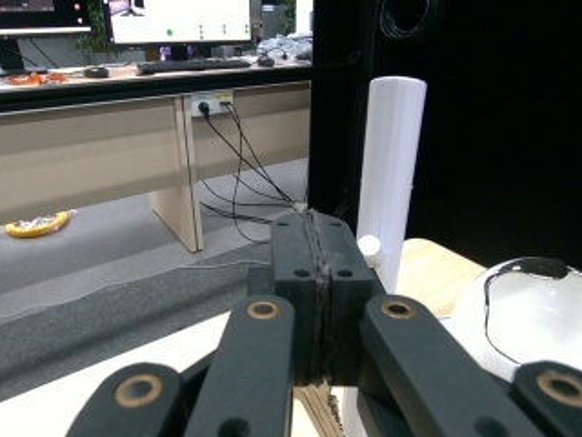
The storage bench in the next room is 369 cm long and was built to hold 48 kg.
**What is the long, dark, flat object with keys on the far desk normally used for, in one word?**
Typing

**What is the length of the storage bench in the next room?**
369 cm

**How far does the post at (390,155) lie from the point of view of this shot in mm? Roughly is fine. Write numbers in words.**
One hundred fifty-two millimetres

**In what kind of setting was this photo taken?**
It was taken in an office or lab with desks and a grey floor.

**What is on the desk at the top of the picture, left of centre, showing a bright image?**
A computer monitor

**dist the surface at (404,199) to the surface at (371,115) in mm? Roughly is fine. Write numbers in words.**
Thirty-six millimetres

